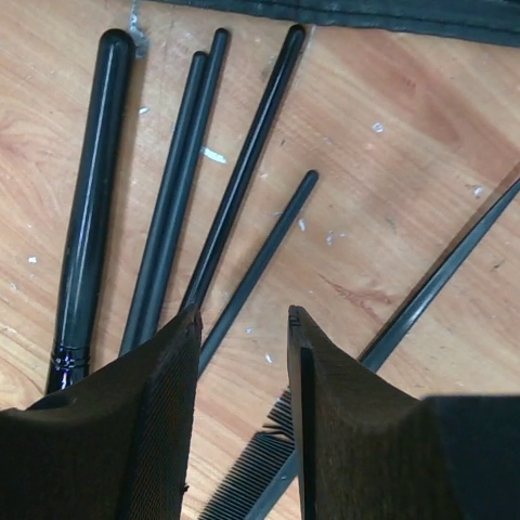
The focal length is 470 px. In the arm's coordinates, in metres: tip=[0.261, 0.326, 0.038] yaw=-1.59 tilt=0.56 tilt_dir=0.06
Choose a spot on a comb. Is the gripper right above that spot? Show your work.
Comb: at (263, 471)
Where the gripper would land: (251, 292)
Offset right in the picture ~ 0.005 m
Offset up in the picture ~ -0.084 m
Picture right, in the arm's axes = (cos(yaw), sin(yaw)) = (cos(-1.59), sin(-1.59)) = (-0.019, -1.000)
Picture up, in the arm's axes = (-sin(yaw), cos(yaw)) = (1.000, -0.019)
Move = offset right * picture right + offset up * picture up = 0.005 * (-0.019, -1.000) + (-0.084) * (1.000, -0.019) = (-0.084, -0.003) m
New position = tip + move = (0.261, 0.326) + (-0.084, -0.003) = (0.177, 0.323) m
Distance to move = sqrt((-0.084)**2 + (-0.003)**2) = 0.084 m
Lined up (within 0.02 m)? 0.084 >= 0.02, so no
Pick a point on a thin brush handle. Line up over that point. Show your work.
Thin brush handle: at (88, 226)
Where the gripper would land: (251, 292)
Offset right in the picture ~ -0.054 m
Offset up in the picture ~ 0.026 m
Picture right, in the arm's axes = (cos(yaw), sin(yaw)) = (cos(-1.59), sin(-1.59)) = (-0.019, -1.000)
Picture up, in the arm's axes = (-sin(yaw), cos(yaw)) = (1.000, -0.019)
Move = offset right * picture right + offset up * picture up = -0.054 * (-0.019, -1.000) + 0.026 * (1.000, -0.019) = (0.027, 0.054) m
New position = tip + move = (0.261, 0.326) + (0.027, 0.054) = (0.288, 0.380) m
Distance to move = sqrt(0.027**2 + 0.054**2) = 0.060 m
Lined up already (within 0.02 m)? 0.060 >= 0.02, so no
